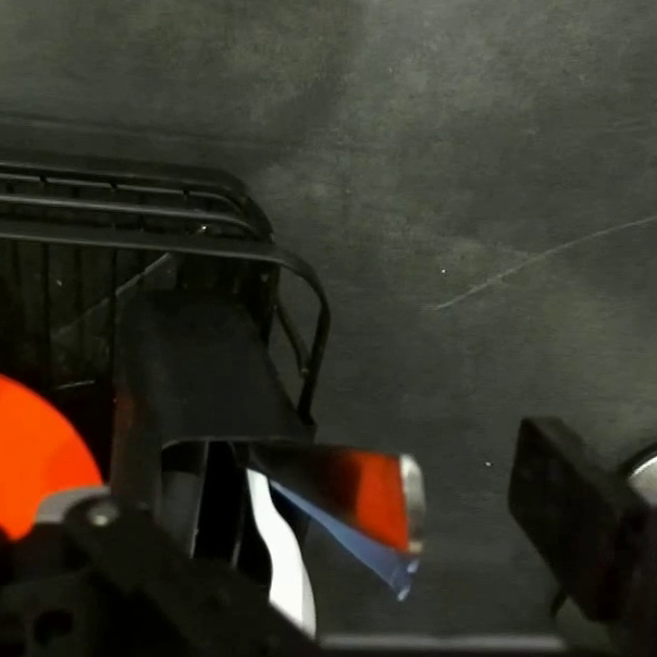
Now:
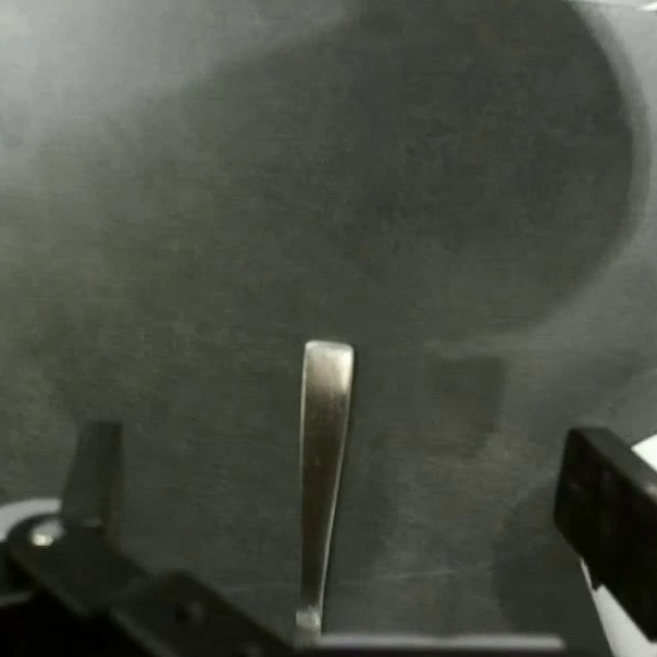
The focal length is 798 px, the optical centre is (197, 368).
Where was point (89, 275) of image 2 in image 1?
out of view
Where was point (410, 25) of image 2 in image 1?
out of view
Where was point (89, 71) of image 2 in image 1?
out of view
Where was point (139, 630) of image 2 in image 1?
on the gripper
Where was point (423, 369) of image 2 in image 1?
out of view
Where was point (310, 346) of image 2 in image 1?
out of view
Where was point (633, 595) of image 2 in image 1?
on the gripper
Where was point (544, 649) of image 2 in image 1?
on the gripper
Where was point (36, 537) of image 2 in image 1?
on the gripper
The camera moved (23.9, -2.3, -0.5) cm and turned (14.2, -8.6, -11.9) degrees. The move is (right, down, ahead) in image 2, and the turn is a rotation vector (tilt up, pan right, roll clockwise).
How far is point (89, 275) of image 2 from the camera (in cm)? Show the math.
Match in image 1: out of view, so can't triangulate
Depth by eye ~ 30.1 cm
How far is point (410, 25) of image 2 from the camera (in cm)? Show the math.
Match in image 1: out of view, so can't triangulate
Depth by eye ~ 24.8 cm
